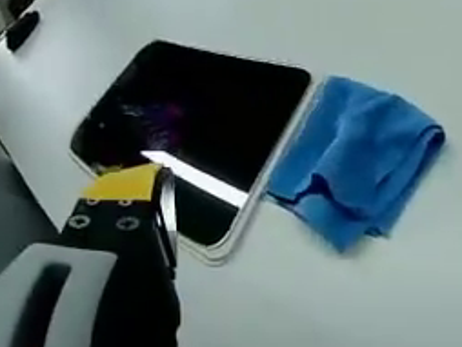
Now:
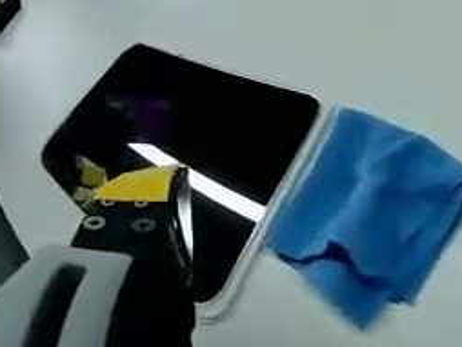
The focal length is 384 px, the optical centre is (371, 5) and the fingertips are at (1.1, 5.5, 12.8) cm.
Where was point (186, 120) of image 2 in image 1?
[199, 100]
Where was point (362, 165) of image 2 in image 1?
[342, 118]
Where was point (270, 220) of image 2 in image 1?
[269, 172]
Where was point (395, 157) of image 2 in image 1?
[372, 112]
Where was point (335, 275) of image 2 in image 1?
[320, 208]
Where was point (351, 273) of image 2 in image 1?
[332, 204]
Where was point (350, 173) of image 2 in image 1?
[332, 126]
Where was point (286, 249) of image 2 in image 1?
[281, 192]
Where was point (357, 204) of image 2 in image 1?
[337, 148]
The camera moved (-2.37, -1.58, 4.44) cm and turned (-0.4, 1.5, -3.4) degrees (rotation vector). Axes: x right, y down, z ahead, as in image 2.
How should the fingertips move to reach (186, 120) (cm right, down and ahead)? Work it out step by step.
In image 1: (199, 100)
Lens distortion: too large to triangulate
Estimated depth ≈ 24.5 cm
Right of the camera ≈ -13.3 cm
Down from the camera ≈ 8.3 cm
From the fingertips = (right, down, depth) - fingertips = (-13.3, 8.3, 24.5) - (1.1, 5.5, 12.8) = (-14.4, 2.8, 11.7) cm
Between the fingers? no
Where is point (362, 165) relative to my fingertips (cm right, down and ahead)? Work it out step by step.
In image 1: (342, 118)
Lens distortion: too large to triangulate
Estimated depth ≈ 20.0 cm
Right of the camera ≈ -0.5 cm
Down from the camera ≈ 8.9 cm
From the fingertips = (right, down, depth) - fingertips = (-0.5, 8.9, 20.0) - (1.1, 5.5, 12.8) = (-1.6, 3.4, 7.2) cm
Between the fingers? no
